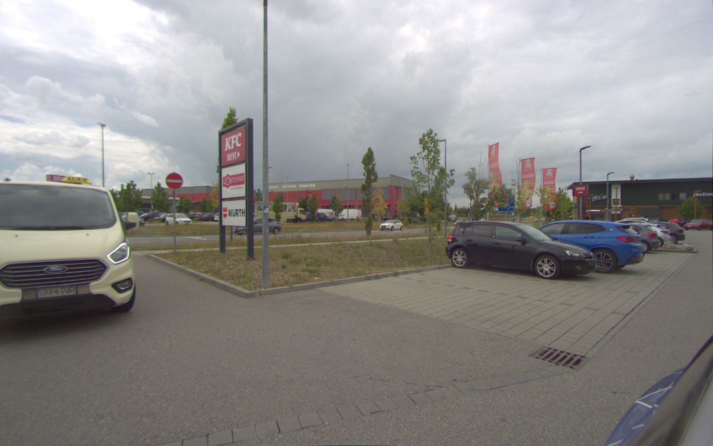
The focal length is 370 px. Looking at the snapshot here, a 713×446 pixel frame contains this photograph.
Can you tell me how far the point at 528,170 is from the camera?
30006 mm

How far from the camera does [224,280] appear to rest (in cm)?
773

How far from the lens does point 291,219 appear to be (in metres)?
59.1

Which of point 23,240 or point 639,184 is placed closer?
point 23,240

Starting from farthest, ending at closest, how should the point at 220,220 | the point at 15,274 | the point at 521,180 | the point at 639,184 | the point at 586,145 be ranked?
the point at 639,184 > the point at 521,180 > the point at 586,145 > the point at 220,220 > the point at 15,274

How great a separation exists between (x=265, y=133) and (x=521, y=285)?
6522mm

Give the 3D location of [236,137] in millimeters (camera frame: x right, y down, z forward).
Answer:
(-3916, -2658, 12548)

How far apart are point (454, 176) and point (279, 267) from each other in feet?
35.7

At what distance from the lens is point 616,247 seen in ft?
35.0

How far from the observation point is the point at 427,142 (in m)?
17.7

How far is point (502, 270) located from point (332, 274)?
16.9 feet

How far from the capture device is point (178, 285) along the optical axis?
768cm

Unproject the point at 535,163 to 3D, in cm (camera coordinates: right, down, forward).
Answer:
(1470, -426, 2944)

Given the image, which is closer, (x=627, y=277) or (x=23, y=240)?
(x=23, y=240)

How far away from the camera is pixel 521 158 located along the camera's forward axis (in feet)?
100

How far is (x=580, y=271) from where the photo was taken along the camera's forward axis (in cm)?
927

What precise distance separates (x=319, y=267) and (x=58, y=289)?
6.05 m

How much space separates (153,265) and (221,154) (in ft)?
15.6

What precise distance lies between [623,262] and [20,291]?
13.2m

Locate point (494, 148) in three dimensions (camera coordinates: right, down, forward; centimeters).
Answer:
(931, -443, 2396)

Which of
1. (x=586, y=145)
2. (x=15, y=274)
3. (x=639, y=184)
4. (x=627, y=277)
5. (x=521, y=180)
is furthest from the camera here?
(x=639, y=184)

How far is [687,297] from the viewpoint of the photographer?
7.12 metres

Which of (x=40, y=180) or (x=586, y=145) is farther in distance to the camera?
(x=586, y=145)
